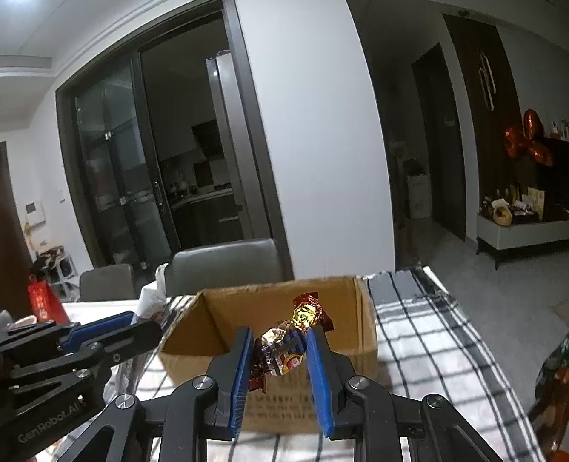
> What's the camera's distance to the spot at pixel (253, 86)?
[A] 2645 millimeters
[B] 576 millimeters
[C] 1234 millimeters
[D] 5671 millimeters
C
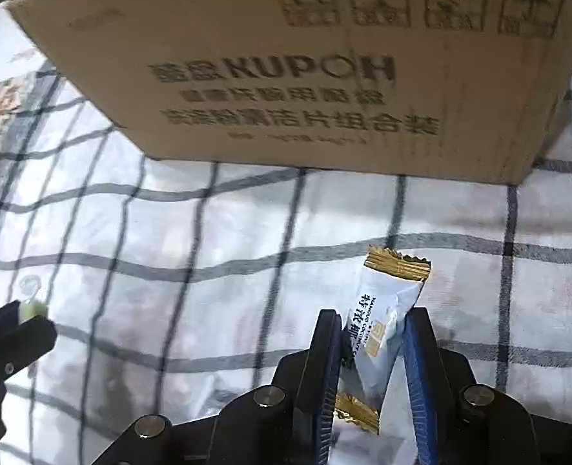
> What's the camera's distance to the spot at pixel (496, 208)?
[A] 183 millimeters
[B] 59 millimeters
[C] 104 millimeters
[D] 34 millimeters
A
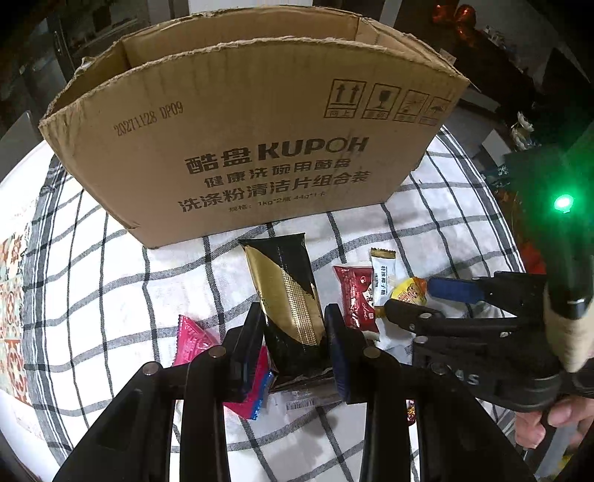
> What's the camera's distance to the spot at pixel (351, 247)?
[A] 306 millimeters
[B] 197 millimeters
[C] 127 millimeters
B
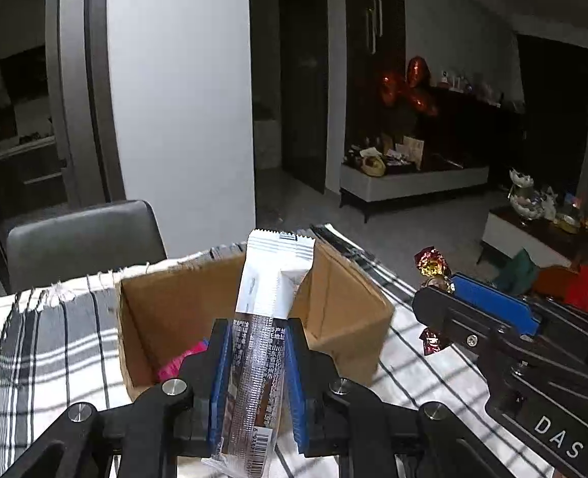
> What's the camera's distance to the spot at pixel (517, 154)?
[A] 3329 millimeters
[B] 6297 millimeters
A
